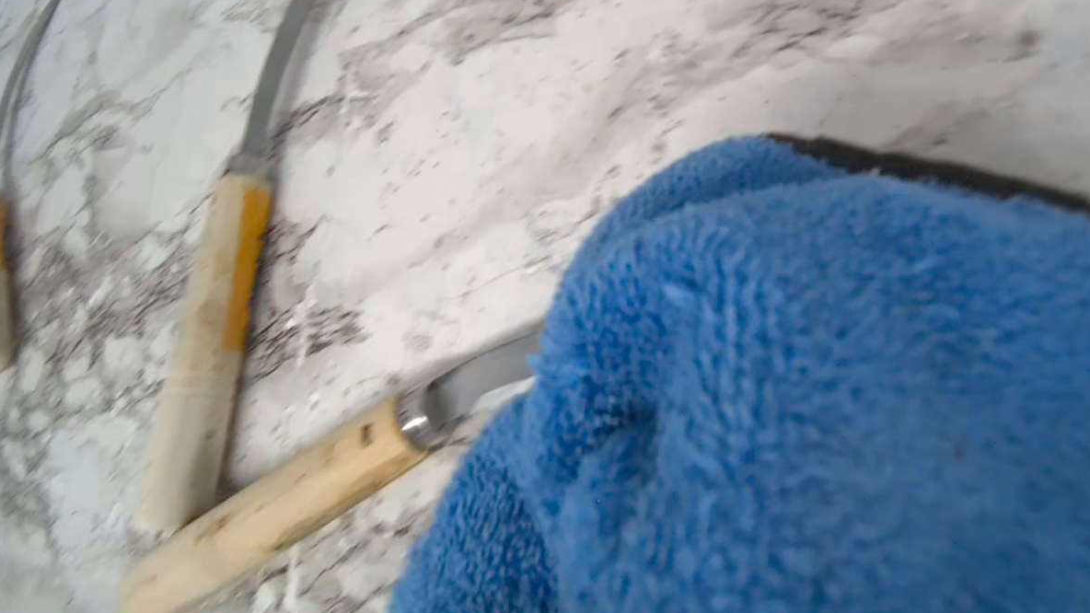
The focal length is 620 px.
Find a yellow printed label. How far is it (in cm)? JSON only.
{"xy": [254, 209], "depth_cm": 25.2}
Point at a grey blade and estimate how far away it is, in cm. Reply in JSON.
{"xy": [33, 40], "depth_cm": 45.1}
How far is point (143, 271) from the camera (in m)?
0.302
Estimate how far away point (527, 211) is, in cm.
19.8
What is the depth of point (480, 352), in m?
0.192
